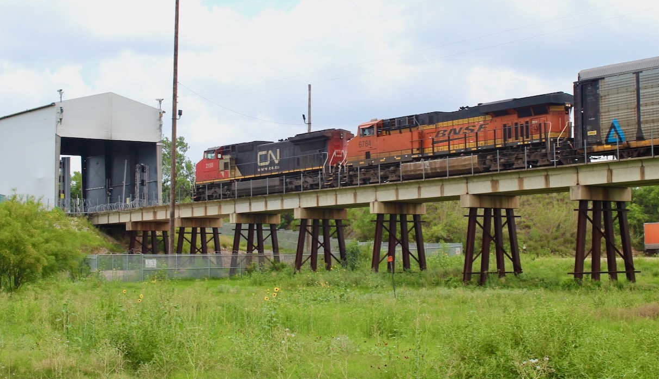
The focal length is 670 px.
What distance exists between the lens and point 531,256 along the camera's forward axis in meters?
53.0

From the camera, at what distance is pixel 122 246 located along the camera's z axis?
59020 millimetres

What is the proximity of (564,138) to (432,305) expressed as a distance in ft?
35.4

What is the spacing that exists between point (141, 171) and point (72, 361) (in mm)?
47571

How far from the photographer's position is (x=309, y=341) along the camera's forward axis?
1551cm

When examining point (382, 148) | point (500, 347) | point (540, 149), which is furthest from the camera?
point (382, 148)

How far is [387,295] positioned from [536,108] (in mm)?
10833

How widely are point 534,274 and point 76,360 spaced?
23424mm

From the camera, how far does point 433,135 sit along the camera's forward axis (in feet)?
111

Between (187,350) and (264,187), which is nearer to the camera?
(187,350)

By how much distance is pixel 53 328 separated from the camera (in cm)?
1803

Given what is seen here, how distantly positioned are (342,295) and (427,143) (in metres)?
10.8

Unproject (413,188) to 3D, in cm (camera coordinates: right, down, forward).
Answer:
(414, -3, 3314)

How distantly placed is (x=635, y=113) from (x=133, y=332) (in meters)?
20.0

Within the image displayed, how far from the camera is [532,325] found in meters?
13.7

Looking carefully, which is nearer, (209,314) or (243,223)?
(209,314)

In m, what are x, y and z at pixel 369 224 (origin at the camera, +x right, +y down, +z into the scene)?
(4.26, 3.74, 70.99)

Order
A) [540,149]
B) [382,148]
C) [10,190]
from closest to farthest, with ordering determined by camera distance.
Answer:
1. [540,149]
2. [382,148]
3. [10,190]

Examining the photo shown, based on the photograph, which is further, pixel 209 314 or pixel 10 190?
pixel 10 190

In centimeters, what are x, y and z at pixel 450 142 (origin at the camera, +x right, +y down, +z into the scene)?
(588, -230, 3269)

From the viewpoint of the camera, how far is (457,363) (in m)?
12.9

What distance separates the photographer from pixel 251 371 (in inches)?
513

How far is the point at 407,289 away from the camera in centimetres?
2897
